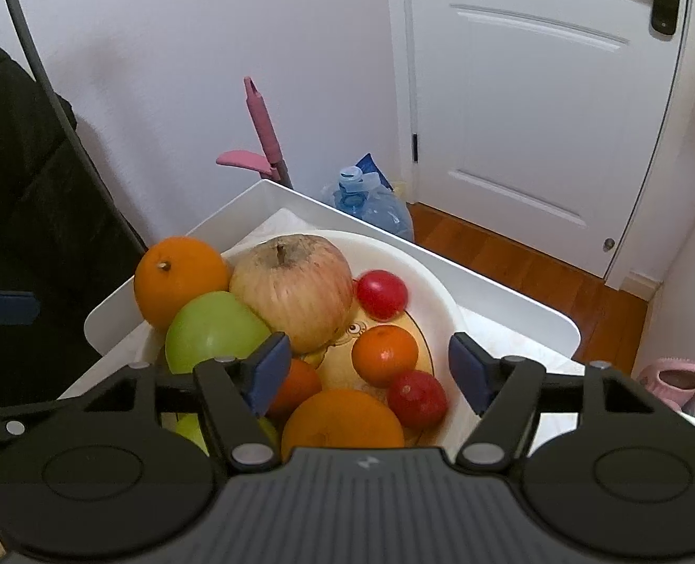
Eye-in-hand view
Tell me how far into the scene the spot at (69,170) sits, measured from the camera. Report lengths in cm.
44.6
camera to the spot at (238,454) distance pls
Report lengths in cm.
6.0
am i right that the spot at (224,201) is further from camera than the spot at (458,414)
Yes
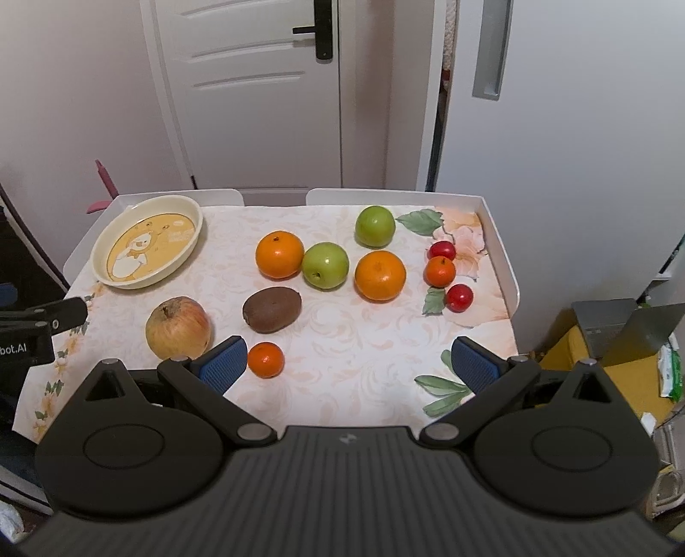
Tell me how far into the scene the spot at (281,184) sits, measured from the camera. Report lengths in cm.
146.7
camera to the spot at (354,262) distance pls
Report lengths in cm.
41.3
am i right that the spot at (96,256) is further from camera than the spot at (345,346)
Yes
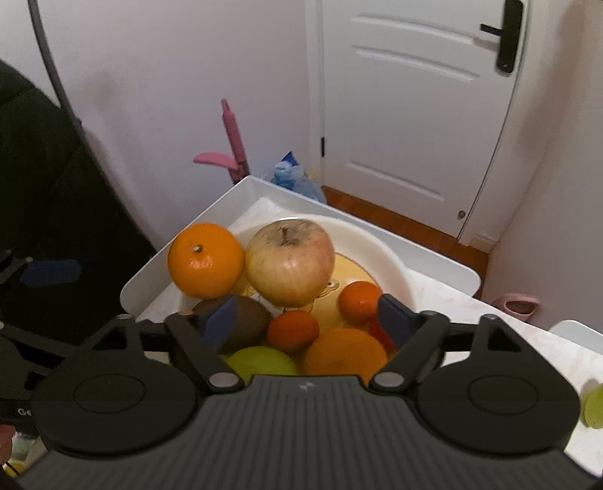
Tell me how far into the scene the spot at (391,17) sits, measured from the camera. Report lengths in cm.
73.0
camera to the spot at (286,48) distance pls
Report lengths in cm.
88.5
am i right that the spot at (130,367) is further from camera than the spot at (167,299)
No
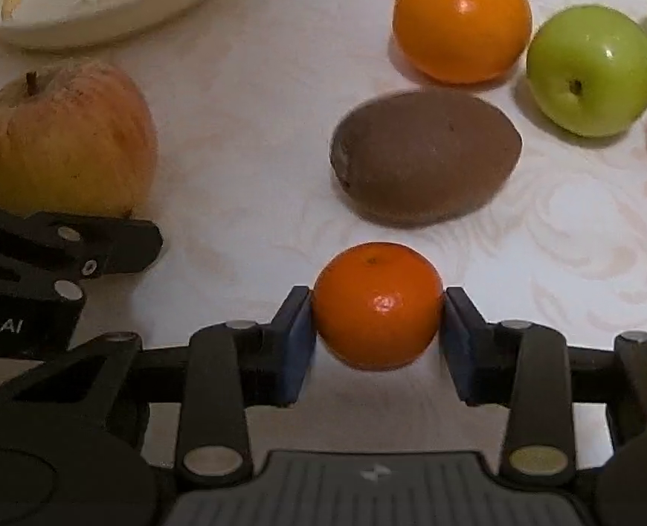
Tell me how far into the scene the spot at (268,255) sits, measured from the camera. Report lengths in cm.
18.9
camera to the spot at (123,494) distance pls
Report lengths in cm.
5.5
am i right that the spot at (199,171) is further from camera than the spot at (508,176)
Yes
